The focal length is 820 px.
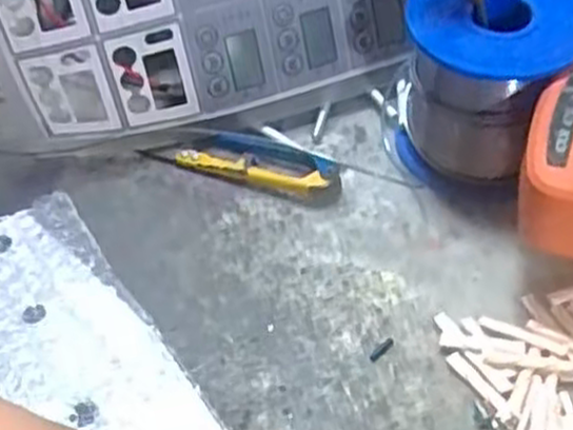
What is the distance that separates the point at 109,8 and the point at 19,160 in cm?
8.2

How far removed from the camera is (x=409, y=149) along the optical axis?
1.128 feet

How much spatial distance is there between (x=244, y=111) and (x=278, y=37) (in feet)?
0.11

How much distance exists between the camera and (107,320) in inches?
10.60

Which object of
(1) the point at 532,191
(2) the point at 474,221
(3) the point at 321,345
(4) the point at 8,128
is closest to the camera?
(1) the point at 532,191

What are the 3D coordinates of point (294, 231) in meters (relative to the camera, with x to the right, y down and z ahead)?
(0.003, 0.006, 0.319)

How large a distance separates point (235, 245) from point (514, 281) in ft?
0.34

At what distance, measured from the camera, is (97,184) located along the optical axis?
1.109 ft

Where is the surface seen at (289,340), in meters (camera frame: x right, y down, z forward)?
(0.001, 0.044, 0.287)

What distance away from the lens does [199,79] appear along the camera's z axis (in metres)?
0.33

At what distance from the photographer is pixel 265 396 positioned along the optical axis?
27.3cm

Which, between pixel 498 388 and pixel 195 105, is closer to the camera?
pixel 498 388

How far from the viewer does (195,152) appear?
1.119ft

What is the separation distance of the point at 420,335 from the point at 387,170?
0.08 m

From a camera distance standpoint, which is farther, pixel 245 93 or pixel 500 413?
pixel 245 93

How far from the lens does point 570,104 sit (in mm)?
272

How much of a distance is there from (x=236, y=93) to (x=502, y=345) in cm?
14.5

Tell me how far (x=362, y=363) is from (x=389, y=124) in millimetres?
115

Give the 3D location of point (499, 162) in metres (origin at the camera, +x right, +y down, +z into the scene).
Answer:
(0.081, -0.020, 0.314)

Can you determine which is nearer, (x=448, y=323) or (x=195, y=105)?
(x=448, y=323)

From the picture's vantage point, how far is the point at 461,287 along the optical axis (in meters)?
0.30

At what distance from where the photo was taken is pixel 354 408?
27.0 cm

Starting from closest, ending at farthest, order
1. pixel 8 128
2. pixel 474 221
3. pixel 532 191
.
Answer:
pixel 532 191 < pixel 474 221 < pixel 8 128
